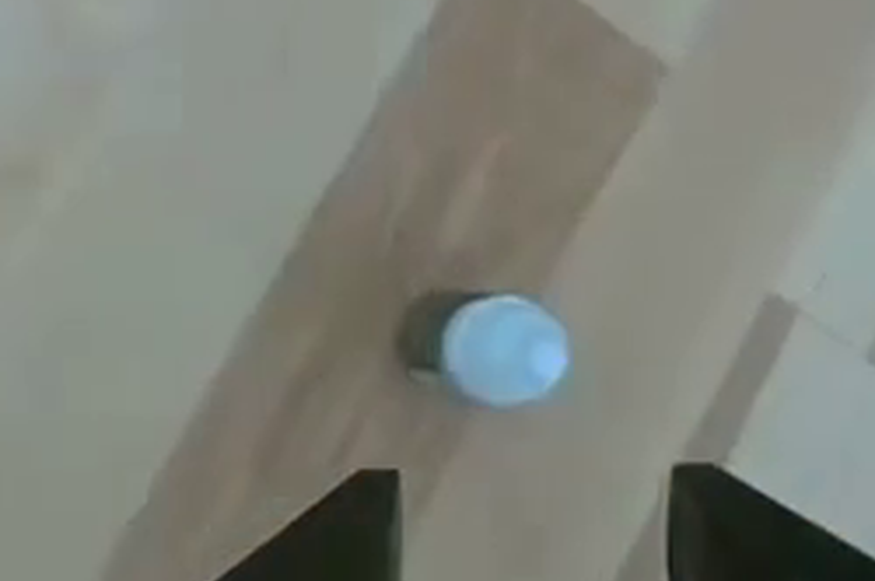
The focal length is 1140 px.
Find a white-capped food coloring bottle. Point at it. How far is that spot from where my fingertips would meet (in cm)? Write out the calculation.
Where the fingertips would meet: pixel (547, 525), depth: about 11.0 cm
White-capped food coloring bottle: pixel (502, 344), depth: about 18.3 cm
Ahead = object depth - fingertip depth = 18.3 - 11.0 = 7.3 cm
Right of the fingertips: about 0.0 cm
Down from the fingertips: about -1.6 cm
Distance = sqrt(ahead^2 + right^2 + down^2) = sqrt(7.3^2 + 0.0^2 + (-1.6)^2) = 7.5 cm
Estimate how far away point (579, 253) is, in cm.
22.7
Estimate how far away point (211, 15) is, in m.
0.204
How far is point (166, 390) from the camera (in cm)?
20.5
